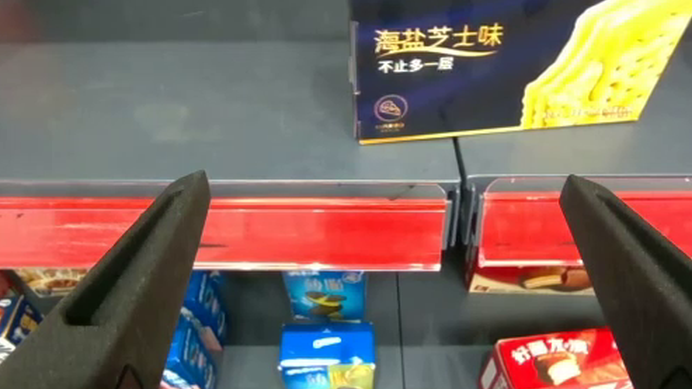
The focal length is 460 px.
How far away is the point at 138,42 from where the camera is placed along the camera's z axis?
1.087 ft

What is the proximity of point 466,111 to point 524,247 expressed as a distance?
0.255 ft

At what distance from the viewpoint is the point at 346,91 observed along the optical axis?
28.7 cm

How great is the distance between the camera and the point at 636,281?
9.0 cm

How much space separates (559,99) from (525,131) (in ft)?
0.079

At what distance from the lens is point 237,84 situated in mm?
294

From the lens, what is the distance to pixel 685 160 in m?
0.236

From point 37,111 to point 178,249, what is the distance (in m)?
0.245

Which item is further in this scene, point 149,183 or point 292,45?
point 292,45

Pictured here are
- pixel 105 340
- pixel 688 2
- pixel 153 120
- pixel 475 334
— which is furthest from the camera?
pixel 475 334

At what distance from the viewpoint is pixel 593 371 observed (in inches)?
17.96

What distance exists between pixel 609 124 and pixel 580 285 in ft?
1.373

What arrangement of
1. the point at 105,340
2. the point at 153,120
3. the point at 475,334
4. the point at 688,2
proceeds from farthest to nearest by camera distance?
the point at 475,334
the point at 153,120
the point at 688,2
the point at 105,340

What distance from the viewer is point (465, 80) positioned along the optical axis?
0.754 feet

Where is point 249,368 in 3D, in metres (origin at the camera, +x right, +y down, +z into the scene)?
(-0.119, 0.215, 0.567)

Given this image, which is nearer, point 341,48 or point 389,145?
point 389,145

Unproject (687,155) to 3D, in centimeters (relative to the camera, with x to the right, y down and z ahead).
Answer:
(18.0, -2.1, 23.9)

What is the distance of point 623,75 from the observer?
234 millimetres

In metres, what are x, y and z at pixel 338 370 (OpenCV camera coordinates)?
(-0.007, 0.178, 0.464)

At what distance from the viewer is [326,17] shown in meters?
0.348

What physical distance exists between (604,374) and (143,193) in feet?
1.513

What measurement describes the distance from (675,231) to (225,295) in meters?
0.528

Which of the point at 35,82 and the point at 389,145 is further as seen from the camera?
the point at 35,82
